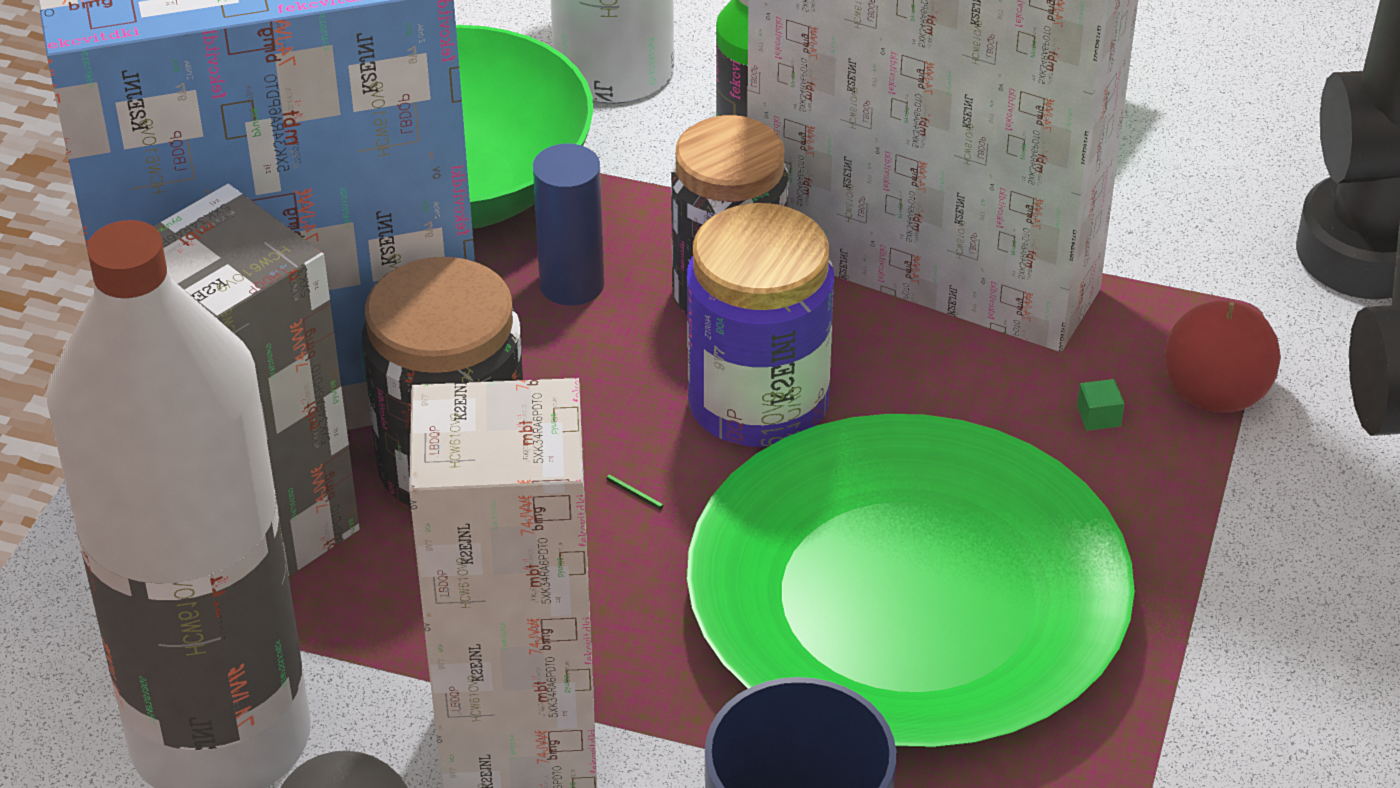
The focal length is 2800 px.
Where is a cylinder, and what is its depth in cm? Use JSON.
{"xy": [569, 223], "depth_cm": 152.1}
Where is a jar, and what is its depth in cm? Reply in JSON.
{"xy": [759, 324], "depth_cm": 141.3}
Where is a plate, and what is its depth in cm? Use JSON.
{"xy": [914, 574], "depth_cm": 141.3}
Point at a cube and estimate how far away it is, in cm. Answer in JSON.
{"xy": [1100, 404], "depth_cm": 147.9}
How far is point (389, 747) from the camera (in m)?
1.34
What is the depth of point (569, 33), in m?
1.66
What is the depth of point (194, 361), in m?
1.15
